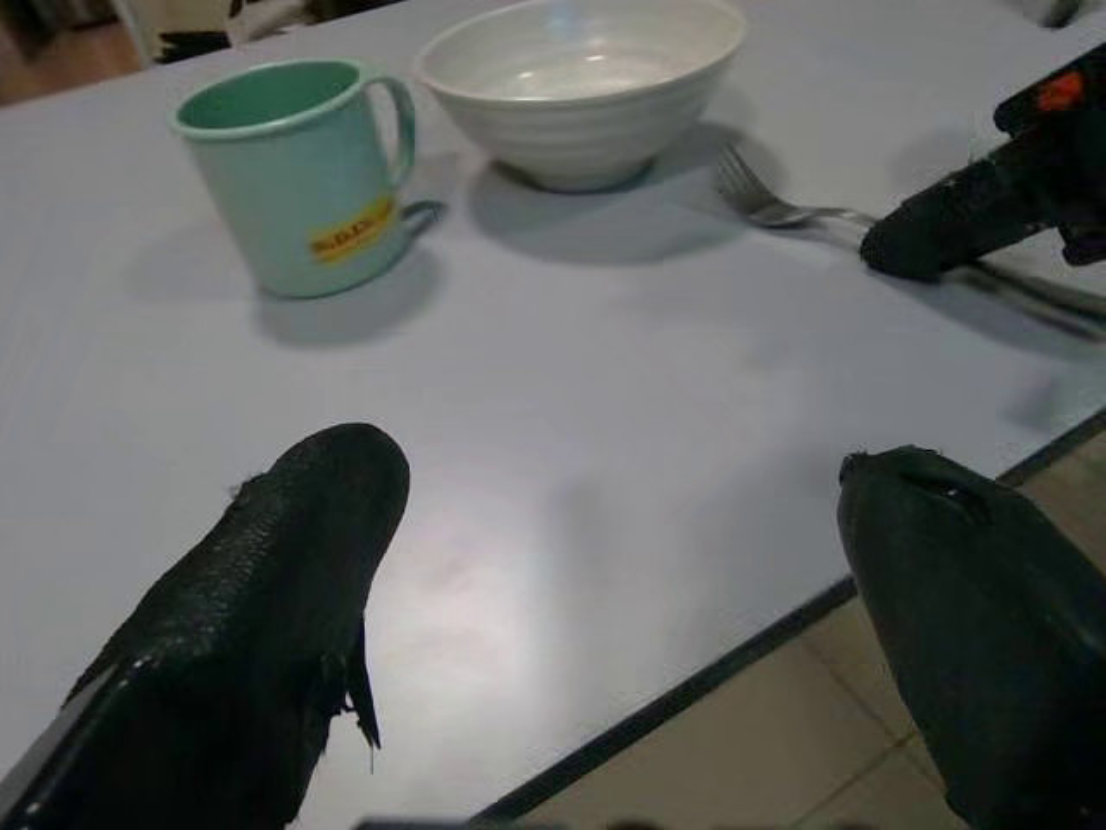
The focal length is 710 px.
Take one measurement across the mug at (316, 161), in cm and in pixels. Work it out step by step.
True span: about 10.5 cm
Edge pixels: (268, 64), (373, 276)
Span in the image = sqrt((373 - 268)^2 + (276 - 64)^2) = 237 px
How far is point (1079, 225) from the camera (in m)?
0.212
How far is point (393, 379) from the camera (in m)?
0.271
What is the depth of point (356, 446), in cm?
8.6
